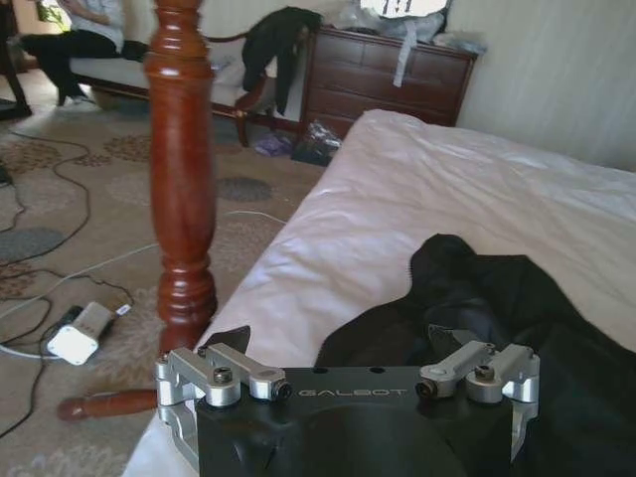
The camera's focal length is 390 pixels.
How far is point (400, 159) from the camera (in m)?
1.022
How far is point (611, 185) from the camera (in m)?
1.186
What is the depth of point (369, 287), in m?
0.493
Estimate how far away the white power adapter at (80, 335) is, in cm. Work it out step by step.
True size: about 17.5 cm
Opposite edges: (61, 357), (106, 308)
Apparent size = sqrt((106 - 61)^2 + (357 - 308)^2) = 67 px
Depth = focal length * true size / apparent size = 390 * 17.5 / 67 = 101.9 cm
